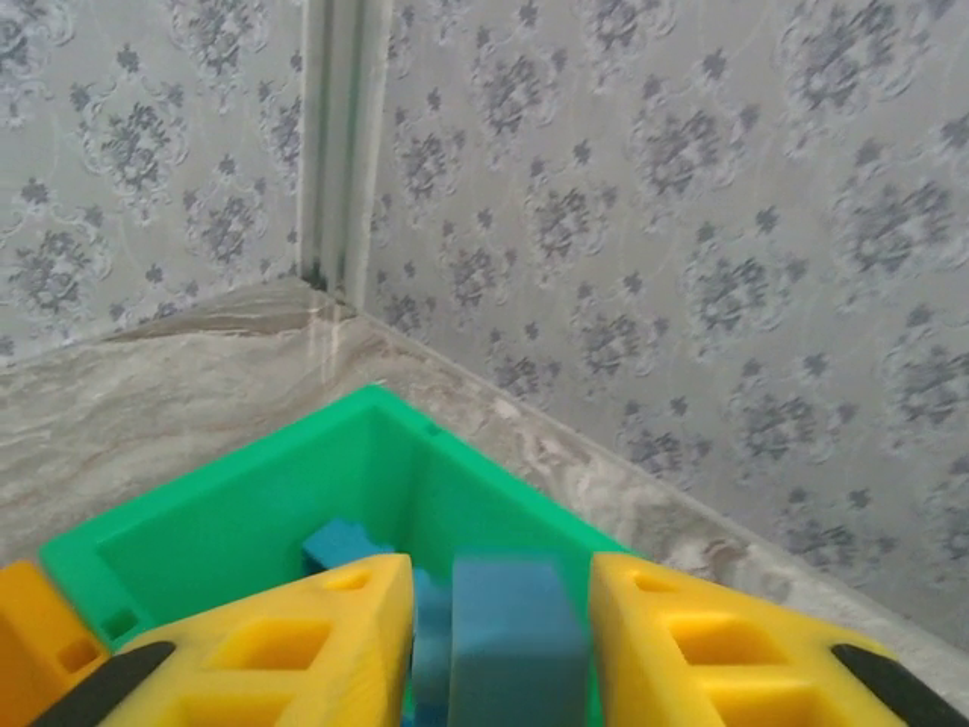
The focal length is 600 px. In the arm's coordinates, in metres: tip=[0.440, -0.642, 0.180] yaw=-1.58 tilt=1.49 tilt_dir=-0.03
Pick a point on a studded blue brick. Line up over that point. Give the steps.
Studded blue brick: pixel (520, 639)
Going straight down, the gripper lands at: (500, 588)
Offset right in the image ≈ 0.001 m
Offset up in the image ≈ -0.014 m
Image right, in the arm's axes = (cos(yaw), sin(yaw)) = (cos(-1.58), sin(-1.58)) = (-0.009, -1.000)
Image up, in the arm's axes = (-sin(yaw), cos(yaw)) = (1.000, -0.009)
Move = offset right × image right + offset up × image up = 0.001 × (-0.009, -1.000) + (-0.014) × (1.000, -0.009) = (-0.014, -0.001) m
Goal = tip + move = (0.440, -0.642) + (-0.014, -0.001) = (0.426, -0.643) m
Length of the move = √((-0.014)² + (-0.001)²) = 0.014 m
Lined up before moving (within 0.02 m)? 0.014 < 0.02, so yes
